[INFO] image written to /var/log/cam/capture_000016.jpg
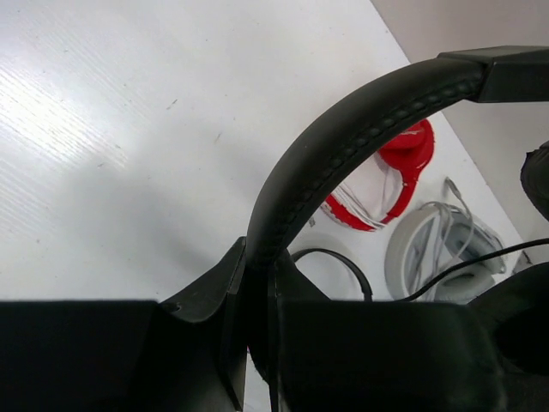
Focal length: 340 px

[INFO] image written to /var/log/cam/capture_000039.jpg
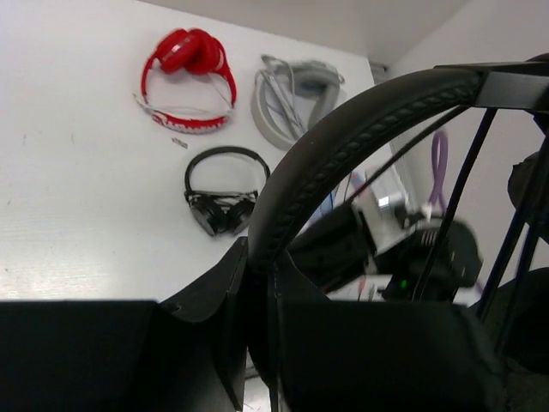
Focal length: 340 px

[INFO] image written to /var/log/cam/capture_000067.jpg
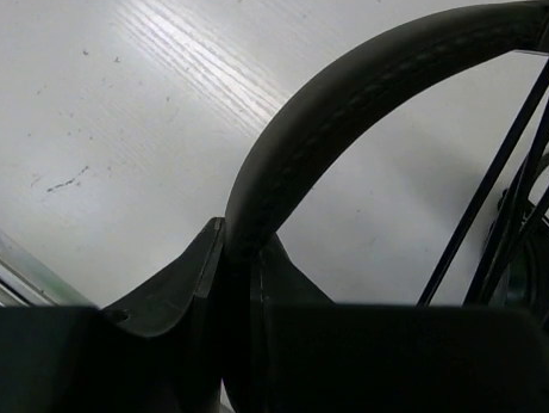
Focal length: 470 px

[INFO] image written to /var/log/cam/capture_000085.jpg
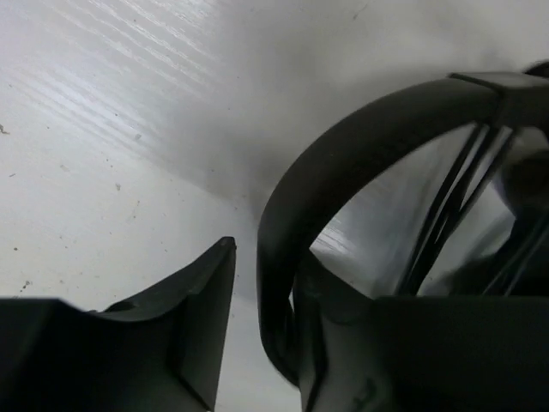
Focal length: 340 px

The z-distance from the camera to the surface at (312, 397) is eight centimetres.
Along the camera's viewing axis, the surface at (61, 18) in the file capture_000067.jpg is thirty-six centimetres out.
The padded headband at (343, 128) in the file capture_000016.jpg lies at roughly nine centimetres from the camera.
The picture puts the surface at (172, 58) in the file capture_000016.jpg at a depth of thirty-seven centimetres.
